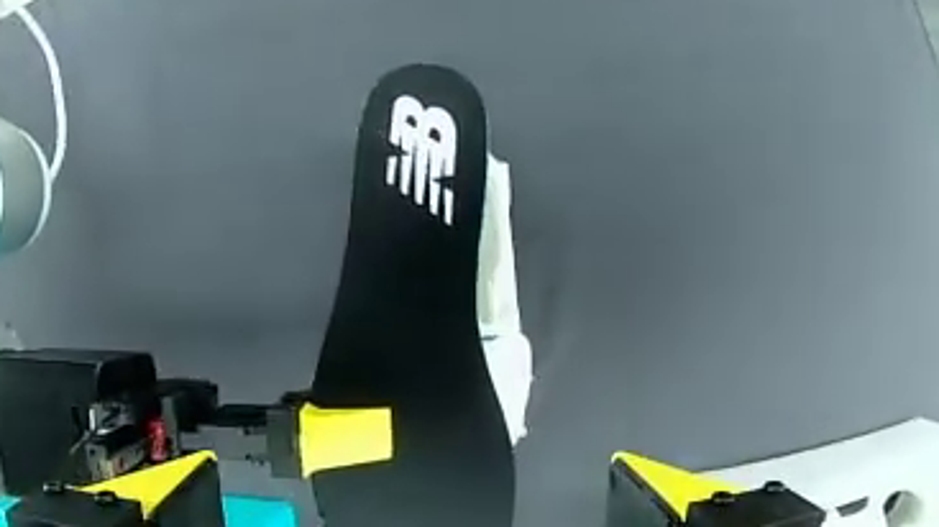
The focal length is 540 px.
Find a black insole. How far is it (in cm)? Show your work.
Location: (418, 520)
Edge pixels: (322, 347), (480, 343)
Apparent size = sqrt((480 - 322)^2 + (347 - 343)^2) = 158 px
Real size ≈ 6.7 cm
Depth = focal length * real size / apparent size = 540 * 6.7 / 158 = 22.9 cm
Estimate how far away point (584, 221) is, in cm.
49.9
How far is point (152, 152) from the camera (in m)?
0.557
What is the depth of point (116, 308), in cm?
55.8
